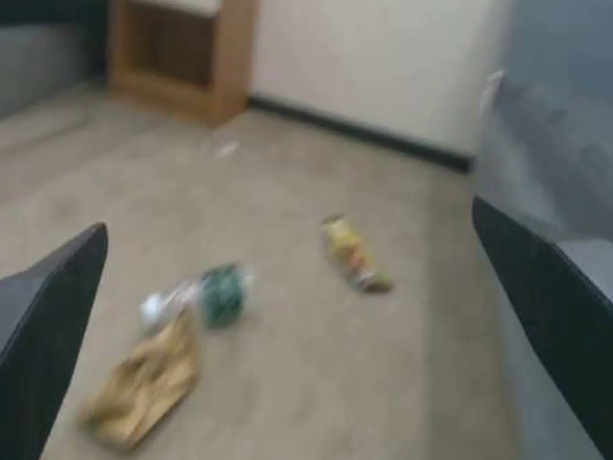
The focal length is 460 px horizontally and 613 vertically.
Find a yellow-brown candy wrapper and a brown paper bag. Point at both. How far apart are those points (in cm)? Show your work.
Yellow-brown candy wrapper: pixel (354, 254), depth ≈ 92.9 cm
Brown paper bag: pixel (143, 386), depth ≈ 52.1 cm
Offset across the image ≈ 33.4 cm
Depth offset = 92.9 - 52.1 = 40.8 cm
Total distance = √(offset across the image² + depth offset²) = √(33.4² + 40.8²) = 52.7 cm
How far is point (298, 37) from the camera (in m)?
1.662
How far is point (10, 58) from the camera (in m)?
1.257
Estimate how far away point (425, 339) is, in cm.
76.5
